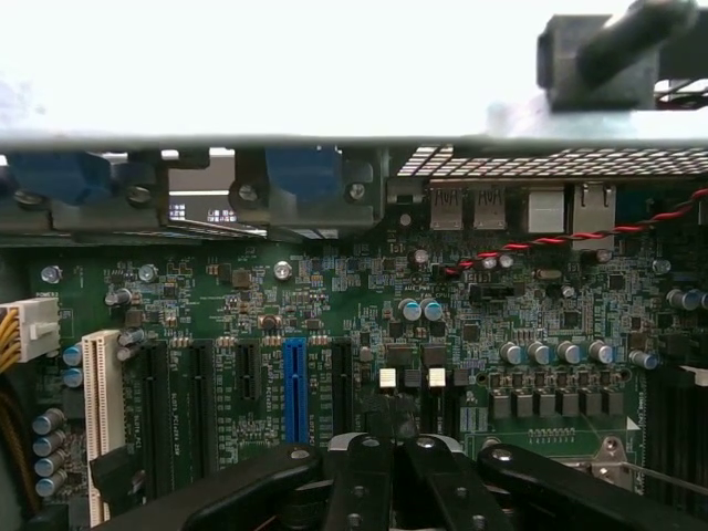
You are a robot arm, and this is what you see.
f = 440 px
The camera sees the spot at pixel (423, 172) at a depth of 14.7 centimeters.
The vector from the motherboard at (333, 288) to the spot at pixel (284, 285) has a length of 2.1 centimeters.
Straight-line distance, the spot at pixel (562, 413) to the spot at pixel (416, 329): 7.5 centimeters.
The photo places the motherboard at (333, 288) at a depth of 19.3 centimeters.
